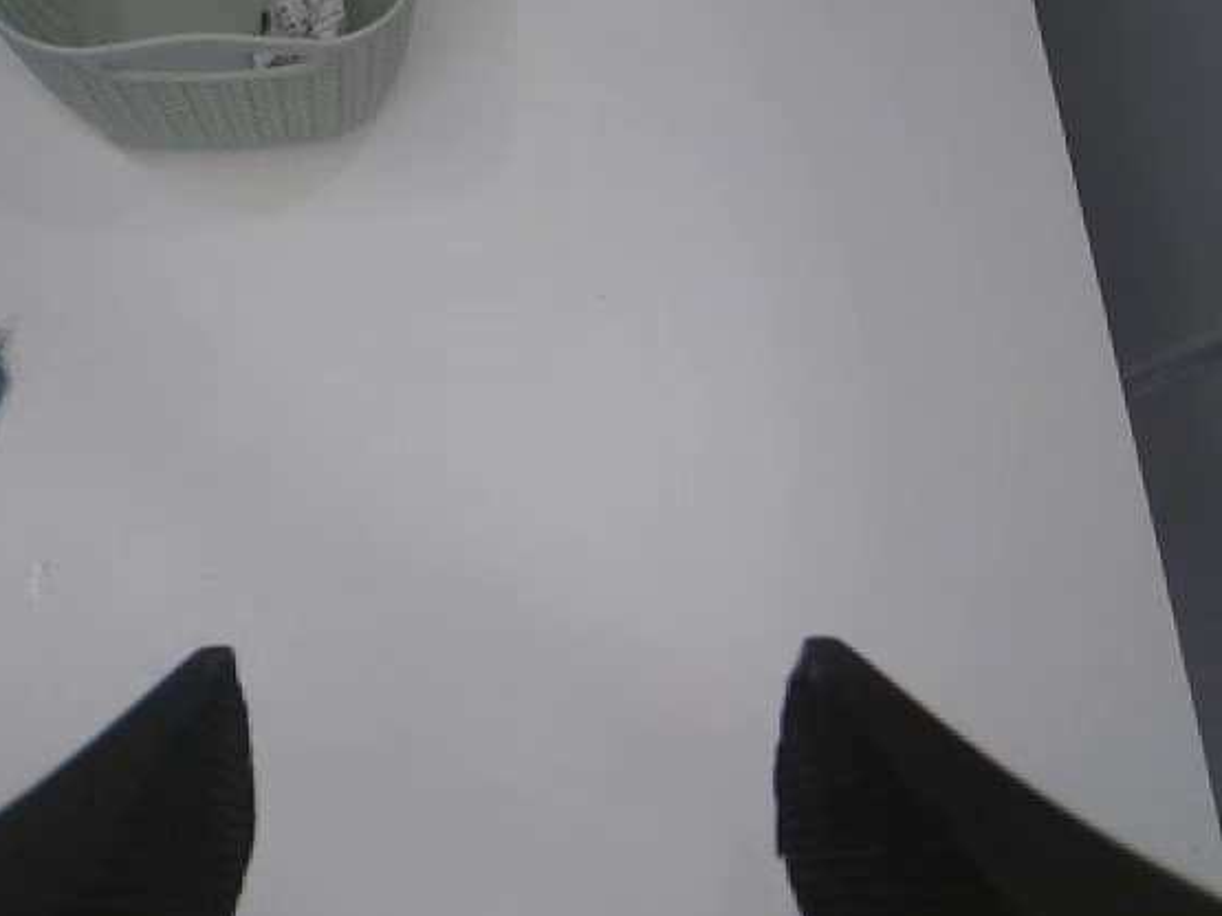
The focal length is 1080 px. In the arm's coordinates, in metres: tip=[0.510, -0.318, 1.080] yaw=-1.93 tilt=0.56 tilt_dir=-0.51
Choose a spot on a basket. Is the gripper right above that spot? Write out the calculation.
Basket: at (137, 42)
Spot straight below the gripper: (427, 612)
Offset right in the image: about -0.096 m
Offset up in the image: about 0.184 m
Image right, in the arm's axes = (cos(yaw), sin(yaw)) = (cos(-1.93), sin(-1.93)) = (-0.352, -0.936)
Image up, in the arm's axes = (-sin(yaw), cos(yaw)) = (0.936, -0.352)
Move = offset right * image right + offset up * image up = -0.096 * (-0.352, -0.936) + 0.184 * (0.936, -0.352) = (0.206, 0.025) m
Target = tip + move = (0.510, -0.318) + (0.206, 0.025) = (0.716, -0.293) m
Distance to move = sqrt(0.206^2 + 0.025^2) = 0.208 m
Lined up (within 0.02 m)? 0.208 >= 0.02, so no
